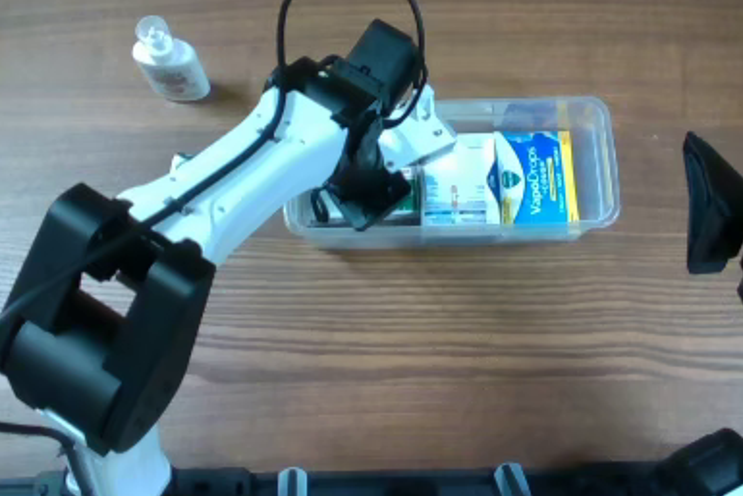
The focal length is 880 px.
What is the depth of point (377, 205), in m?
0.79
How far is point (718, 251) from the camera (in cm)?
46.1
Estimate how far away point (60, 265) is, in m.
0.46
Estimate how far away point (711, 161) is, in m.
0.48
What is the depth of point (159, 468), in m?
0.66
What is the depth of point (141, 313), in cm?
45.3
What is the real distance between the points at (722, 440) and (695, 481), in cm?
4.6
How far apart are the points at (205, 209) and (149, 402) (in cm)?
10.8
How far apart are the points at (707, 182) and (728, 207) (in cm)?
2.9
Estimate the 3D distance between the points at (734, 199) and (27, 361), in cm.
37.8
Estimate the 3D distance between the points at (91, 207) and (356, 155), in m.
0.22
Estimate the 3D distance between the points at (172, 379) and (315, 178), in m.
0.18
